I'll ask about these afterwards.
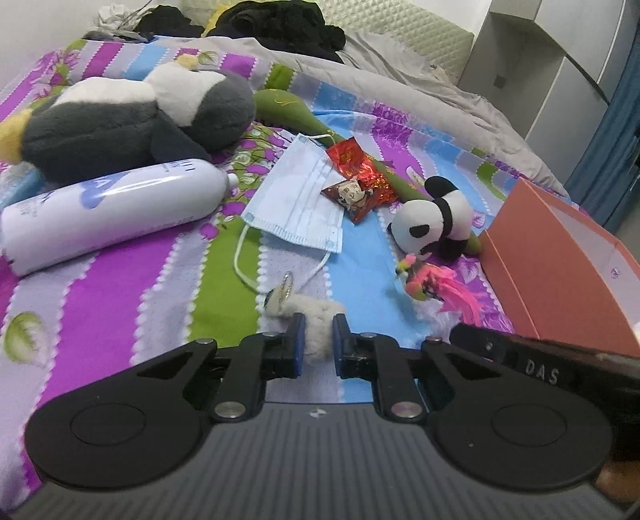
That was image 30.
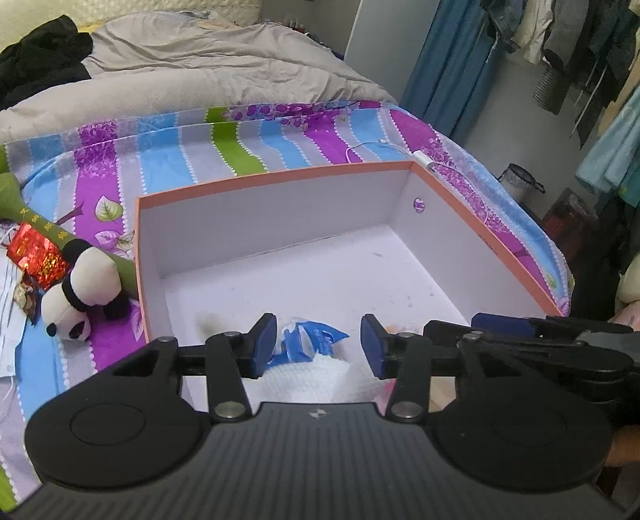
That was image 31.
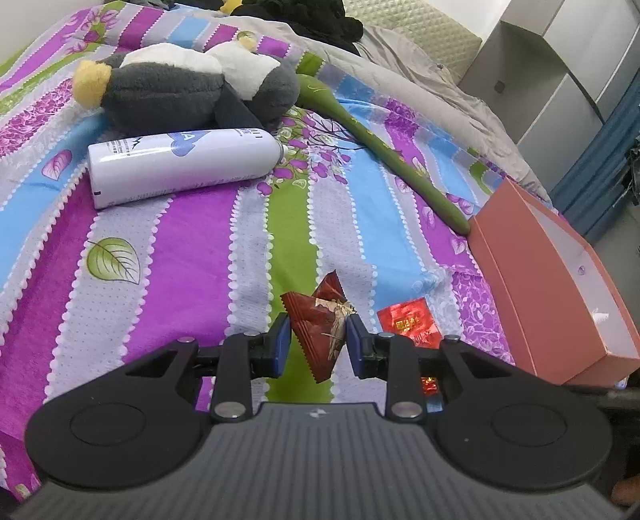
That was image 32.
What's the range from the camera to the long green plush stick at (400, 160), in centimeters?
46.7
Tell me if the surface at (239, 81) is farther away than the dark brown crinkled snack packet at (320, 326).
Yes.
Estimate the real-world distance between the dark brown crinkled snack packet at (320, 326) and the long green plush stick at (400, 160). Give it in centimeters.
39.2
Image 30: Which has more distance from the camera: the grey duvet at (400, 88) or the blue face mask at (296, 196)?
grey duvet
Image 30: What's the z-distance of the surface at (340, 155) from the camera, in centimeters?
36.8
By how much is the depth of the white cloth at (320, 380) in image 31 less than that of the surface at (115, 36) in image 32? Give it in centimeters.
21.2
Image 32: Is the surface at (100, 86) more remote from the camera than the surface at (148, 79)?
No.
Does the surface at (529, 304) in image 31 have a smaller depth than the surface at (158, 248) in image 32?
No.
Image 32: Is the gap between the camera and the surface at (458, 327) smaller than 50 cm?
Yes.
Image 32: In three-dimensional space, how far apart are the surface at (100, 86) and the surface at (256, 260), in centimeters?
23.1
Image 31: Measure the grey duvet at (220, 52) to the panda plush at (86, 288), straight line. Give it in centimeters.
75.8
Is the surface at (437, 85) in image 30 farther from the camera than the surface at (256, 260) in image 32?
Yes.
